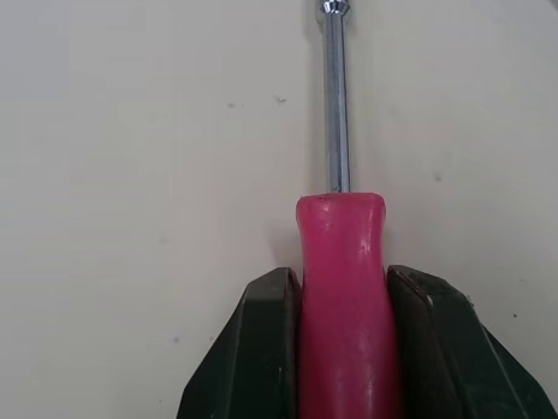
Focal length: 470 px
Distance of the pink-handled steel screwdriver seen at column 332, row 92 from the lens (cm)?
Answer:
11.5
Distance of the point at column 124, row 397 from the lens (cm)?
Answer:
9.2
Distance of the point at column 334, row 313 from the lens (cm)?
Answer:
8.1
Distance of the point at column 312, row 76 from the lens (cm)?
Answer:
12.1
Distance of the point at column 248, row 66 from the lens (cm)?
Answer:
12.3
